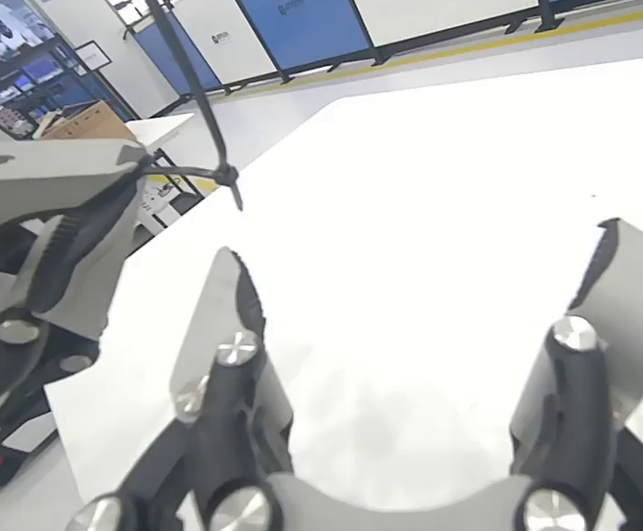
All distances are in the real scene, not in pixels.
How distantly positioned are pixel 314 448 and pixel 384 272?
0.139m

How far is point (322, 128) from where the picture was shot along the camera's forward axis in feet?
2.125

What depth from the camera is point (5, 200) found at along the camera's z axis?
0.112 meters

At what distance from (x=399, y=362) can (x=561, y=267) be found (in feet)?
0.392

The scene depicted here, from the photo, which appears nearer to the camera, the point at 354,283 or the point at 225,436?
the point at 225,436

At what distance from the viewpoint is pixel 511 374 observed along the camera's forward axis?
0.676 feet

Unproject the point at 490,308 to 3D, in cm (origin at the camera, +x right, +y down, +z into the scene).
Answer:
(11.0, 2.7, 24.3)

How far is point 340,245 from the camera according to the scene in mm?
387

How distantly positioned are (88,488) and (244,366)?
0.306 meters

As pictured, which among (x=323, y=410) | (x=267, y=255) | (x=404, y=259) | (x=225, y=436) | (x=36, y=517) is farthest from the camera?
(x=36, y=517)

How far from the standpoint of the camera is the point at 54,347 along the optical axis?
14.3 centimetres

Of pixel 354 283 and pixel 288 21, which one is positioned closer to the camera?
pixel 354 283

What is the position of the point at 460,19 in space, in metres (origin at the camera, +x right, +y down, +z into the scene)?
(0.882, -1.528, 2.324)

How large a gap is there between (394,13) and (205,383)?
3.097 metres

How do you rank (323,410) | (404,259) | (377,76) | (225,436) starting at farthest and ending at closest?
(377,76), (404,259), (323,410), (225,436)

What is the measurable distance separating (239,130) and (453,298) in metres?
3.288

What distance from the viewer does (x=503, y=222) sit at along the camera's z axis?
0.954ft

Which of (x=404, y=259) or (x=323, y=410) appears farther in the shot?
(x=404, y=259)

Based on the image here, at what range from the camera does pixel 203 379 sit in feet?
0.285

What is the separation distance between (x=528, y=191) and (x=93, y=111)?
162.8 centimetres

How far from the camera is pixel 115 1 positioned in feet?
14.958

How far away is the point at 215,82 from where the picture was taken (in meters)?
4.495

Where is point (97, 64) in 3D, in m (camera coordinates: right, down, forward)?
(-1.958, -1.854, 4.181)
